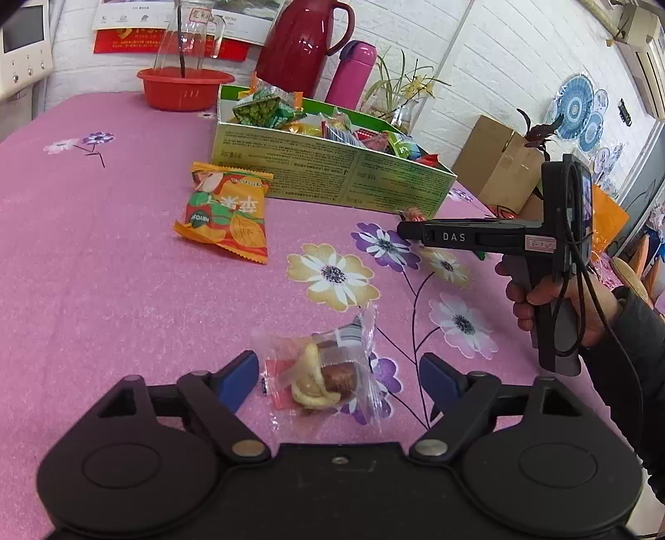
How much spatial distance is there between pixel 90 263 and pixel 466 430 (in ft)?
0.725

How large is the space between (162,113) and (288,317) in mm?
437

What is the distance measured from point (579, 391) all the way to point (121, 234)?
0.437m

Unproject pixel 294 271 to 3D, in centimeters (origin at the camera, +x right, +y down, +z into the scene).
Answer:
(-3.3, -1.0, 22.2)

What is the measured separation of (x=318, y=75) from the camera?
1.647ft

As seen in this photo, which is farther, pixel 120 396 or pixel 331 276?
pixel 331 276

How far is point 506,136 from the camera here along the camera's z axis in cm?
70.1

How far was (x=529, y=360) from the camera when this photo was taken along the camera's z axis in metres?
0.245

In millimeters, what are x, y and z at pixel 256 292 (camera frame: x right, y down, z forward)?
(-53, 5, 194)

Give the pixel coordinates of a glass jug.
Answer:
(190,48)

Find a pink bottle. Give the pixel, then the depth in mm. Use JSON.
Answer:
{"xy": [351, 71], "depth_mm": 467}

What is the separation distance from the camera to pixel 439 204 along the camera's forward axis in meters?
0.361

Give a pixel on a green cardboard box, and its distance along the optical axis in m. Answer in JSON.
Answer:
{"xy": [333, 175], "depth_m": 0.286}

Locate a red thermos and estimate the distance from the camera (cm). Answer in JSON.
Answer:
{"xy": [299, 46], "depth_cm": 43.9}

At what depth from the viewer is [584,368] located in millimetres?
269

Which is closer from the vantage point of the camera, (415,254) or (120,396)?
(120,396)

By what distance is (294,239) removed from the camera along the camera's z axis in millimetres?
249

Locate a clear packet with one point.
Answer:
[324,370]

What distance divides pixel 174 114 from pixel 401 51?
540mm

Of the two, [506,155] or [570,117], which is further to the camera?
[570,117]

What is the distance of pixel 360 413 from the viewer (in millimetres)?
157

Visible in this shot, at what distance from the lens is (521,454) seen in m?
0.051

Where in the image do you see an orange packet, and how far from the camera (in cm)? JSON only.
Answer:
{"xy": [225, 212], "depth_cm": 21.3}
